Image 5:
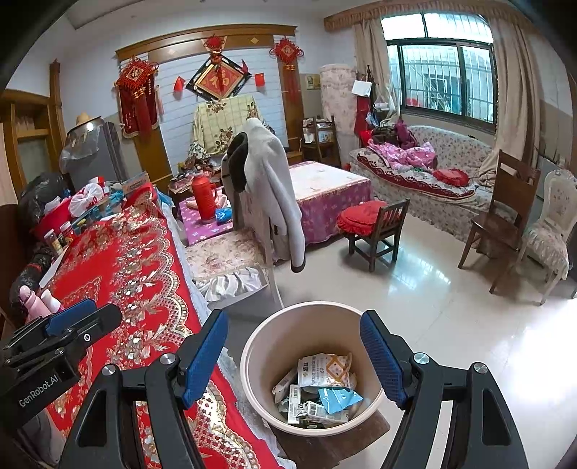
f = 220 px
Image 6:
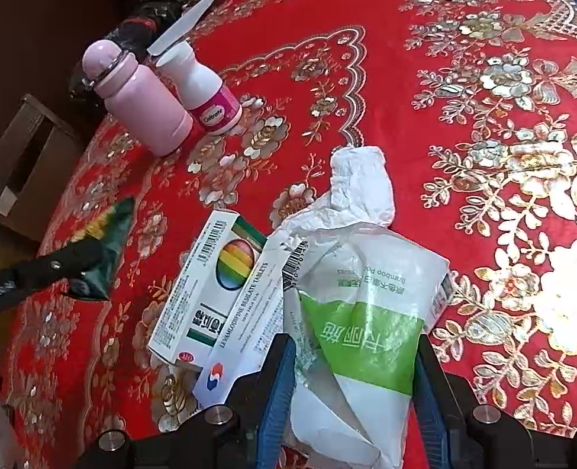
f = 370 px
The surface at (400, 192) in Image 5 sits 6.6 ft from the camera.
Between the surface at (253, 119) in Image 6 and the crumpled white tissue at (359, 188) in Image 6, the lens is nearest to the crumpled white tissue at (359, 188) in Image 6.
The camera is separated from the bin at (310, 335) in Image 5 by 1.6 ft.
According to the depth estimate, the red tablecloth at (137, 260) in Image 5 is 1.9 ft from the camera.
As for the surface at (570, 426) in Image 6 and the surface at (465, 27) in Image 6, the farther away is the surface at (465, 27) in Image 6.
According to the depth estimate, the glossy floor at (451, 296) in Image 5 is 3.9 ft from the camera.
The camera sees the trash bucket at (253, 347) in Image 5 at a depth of 1.3 ft.
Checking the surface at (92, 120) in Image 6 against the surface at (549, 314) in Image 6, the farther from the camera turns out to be the surface at (92, 120) in Image 6.
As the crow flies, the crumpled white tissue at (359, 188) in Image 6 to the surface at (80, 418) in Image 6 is 1.1 ft.
